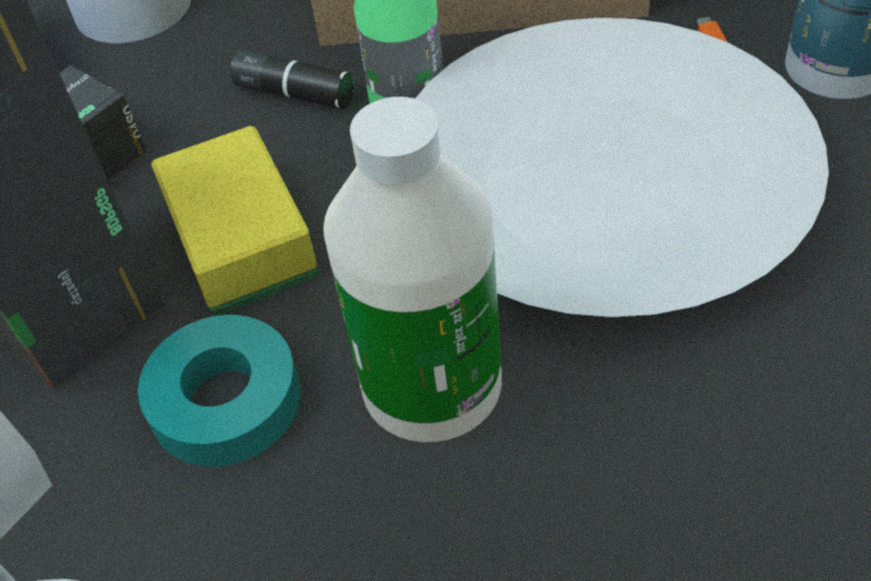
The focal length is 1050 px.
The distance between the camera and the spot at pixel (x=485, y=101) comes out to 22.7 in.
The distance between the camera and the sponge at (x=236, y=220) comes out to 19.7 in.
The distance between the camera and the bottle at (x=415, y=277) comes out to 14.6 in.
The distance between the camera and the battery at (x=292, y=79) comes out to 23.3 in.
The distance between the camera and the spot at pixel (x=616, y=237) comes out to 20.3 in.
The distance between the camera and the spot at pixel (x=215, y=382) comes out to 19.1 in.
